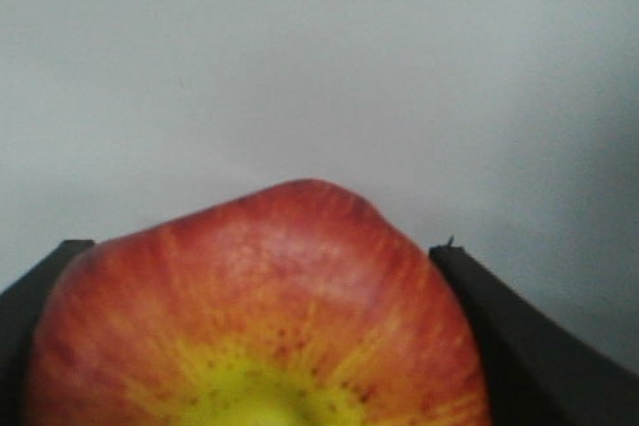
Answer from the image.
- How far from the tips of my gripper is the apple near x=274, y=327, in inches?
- 1.5 in.
